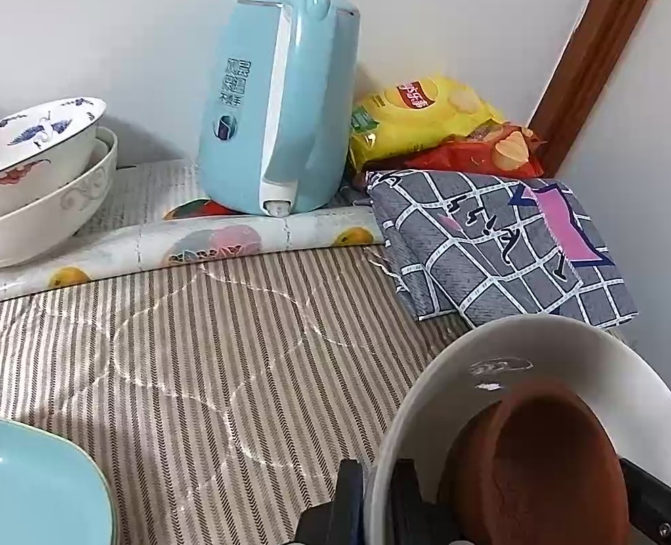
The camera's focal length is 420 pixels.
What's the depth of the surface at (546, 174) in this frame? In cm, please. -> 61.0 centimeters
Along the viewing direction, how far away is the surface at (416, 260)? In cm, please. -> 33.5 centimeters
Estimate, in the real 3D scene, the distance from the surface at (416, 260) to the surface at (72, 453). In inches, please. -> 11.0 inches
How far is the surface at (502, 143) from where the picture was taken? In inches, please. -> 16.1 inches
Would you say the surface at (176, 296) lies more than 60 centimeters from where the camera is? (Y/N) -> N
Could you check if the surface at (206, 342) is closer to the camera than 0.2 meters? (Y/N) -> N
